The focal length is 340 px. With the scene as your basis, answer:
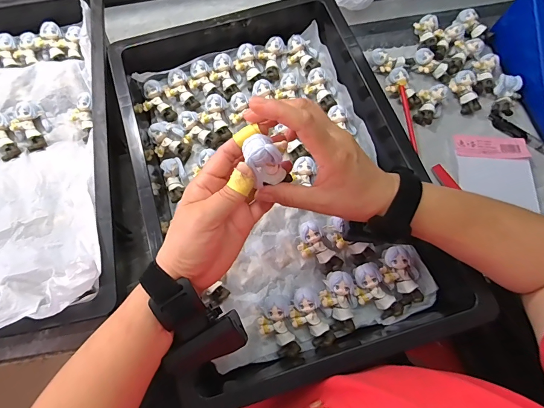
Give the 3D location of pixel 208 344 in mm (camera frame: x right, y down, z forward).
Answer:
(-54, 118, 283)

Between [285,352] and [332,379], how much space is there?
2.82 inches

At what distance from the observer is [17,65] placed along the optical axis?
45.8 centimetres

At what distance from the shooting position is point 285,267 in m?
0.406

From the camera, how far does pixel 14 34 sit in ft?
1.489

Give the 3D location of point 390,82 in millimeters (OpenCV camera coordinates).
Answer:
(172, -177, 504)

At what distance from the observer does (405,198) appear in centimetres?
30.8

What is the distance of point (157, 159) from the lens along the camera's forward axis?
1.442 ft

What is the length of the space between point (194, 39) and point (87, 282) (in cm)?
35.8

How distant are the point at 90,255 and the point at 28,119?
0.795ft

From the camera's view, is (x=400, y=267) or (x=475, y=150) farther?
(x=475, y=150)

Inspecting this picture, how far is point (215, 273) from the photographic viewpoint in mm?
280

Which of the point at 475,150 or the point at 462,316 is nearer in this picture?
the point at 462,316

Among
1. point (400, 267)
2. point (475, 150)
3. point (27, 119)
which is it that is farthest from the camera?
point (475, 150)

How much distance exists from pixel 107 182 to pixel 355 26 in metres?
0.457

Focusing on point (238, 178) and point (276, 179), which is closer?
point (238, 178)

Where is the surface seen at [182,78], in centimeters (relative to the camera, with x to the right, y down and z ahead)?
(-12.4, -17.4, 45.3)

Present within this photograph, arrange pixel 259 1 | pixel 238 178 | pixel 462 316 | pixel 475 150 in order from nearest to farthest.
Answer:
1. pixel 238 178
2. pixel 462 316
3. pixel 475 150
4. pixel 259 1

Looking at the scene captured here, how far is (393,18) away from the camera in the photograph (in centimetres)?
56.2

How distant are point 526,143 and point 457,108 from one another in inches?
3.81

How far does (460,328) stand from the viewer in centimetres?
34.7

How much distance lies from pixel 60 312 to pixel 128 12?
1.641 ft

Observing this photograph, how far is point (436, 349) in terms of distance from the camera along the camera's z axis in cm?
59.2
